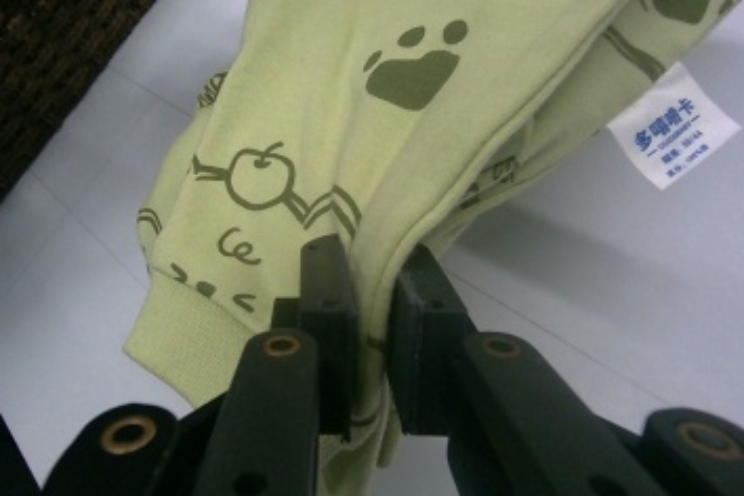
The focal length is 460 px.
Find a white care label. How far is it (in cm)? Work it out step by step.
Location: (673, 125)
Endpoints: (633, 165), (707, 96)
Apparent size = √((707 − 633)² + (165 − 96)²) = 101 px
Real size ≈ 3.7 cm
Distance = focal length × real size / apparent size = 460 × 3.7 / 101 = 16.9 cm
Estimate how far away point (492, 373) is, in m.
0.063
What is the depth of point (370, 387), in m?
0.089
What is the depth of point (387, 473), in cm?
16.8
